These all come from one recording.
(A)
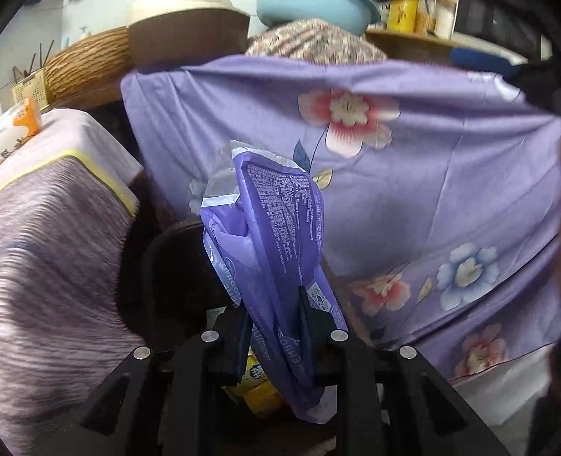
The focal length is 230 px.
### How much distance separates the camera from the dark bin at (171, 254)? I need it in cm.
27.6

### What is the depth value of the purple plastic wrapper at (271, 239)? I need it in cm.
10.0

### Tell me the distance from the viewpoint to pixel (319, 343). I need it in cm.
7.6

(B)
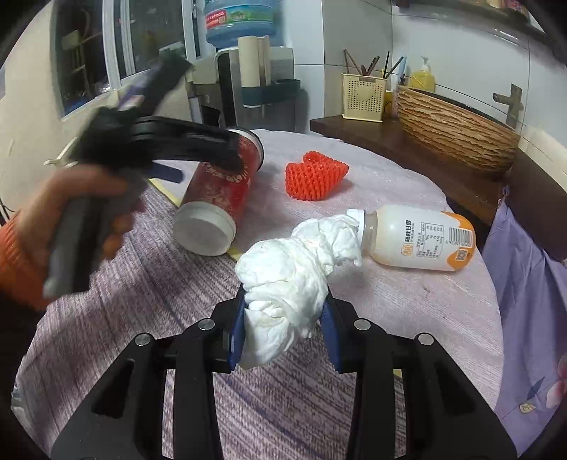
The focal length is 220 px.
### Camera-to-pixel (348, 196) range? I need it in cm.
29.2

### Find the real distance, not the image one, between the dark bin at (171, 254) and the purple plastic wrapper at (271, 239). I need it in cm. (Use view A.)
22.8

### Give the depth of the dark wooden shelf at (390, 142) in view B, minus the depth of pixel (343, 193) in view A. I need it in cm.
9.3

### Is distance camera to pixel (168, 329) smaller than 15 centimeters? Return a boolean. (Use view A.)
false

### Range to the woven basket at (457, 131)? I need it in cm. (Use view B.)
29.9

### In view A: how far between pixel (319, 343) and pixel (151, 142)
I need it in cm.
47.1

